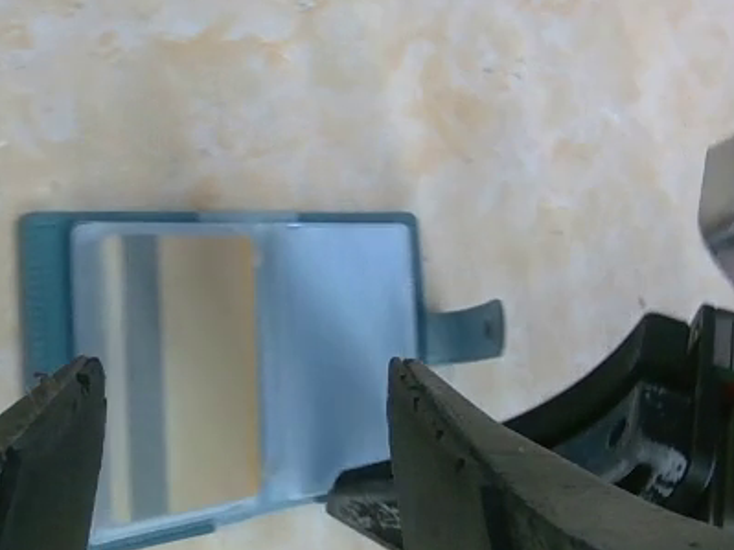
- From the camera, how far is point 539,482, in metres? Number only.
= 0.095
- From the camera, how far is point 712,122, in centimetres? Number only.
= 49.4
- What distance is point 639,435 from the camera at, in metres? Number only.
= 0.183
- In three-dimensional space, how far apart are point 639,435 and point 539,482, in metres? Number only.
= 0.097
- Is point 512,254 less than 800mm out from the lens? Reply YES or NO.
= YES.
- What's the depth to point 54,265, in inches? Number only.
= 8.8
